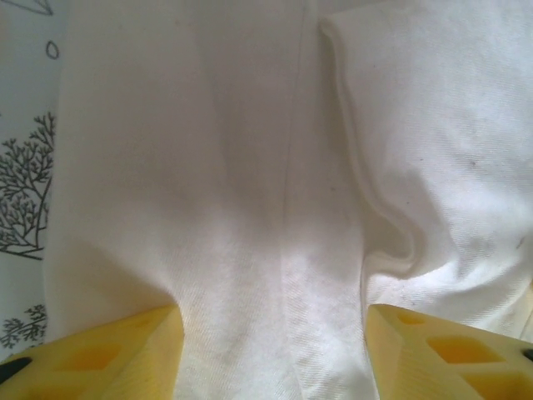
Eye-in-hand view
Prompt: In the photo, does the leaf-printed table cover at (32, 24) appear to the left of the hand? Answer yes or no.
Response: Yes.

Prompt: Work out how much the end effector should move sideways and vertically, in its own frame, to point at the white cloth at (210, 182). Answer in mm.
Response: 18 mm to the left / 37 mm up.

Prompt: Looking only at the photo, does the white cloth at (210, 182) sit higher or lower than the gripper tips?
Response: Higher.

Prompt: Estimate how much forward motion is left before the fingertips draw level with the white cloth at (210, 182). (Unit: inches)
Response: Around 0.5 in.

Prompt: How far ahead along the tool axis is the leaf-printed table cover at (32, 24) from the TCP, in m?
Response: Around 0.007 m.

